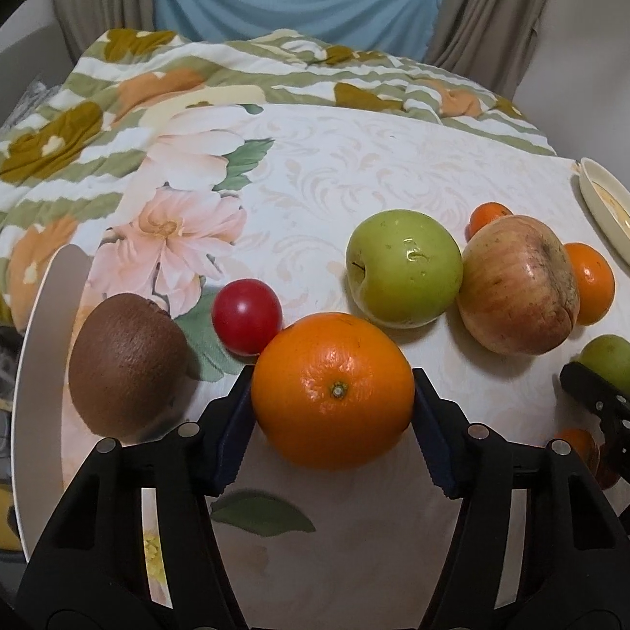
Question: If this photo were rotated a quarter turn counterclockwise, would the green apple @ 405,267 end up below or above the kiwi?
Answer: Above

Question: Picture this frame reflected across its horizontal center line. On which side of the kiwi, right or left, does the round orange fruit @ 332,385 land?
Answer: Right

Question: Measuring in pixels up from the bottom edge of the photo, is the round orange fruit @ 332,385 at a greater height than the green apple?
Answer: No

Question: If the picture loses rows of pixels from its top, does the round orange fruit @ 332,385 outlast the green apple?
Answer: Yes

